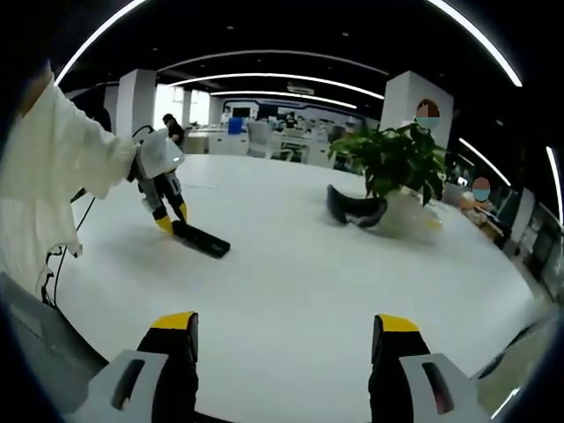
- depth check: the spot near (201, 239) vs the potted plant near (397, 163), which is farther
= potted plant
- What's the depth to the table near (291, 264) in centimeters? Roughly is fine. Number only.
= 32
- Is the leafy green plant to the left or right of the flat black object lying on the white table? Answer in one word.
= Right
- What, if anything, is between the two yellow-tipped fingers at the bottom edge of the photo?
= Nothing, they are empty
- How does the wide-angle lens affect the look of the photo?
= It bends straight lines into curves and leaves the corners dark.
- distance camera the point at (132, 174)
In centimeters, please. Roughly is fine. Number only.
= 25
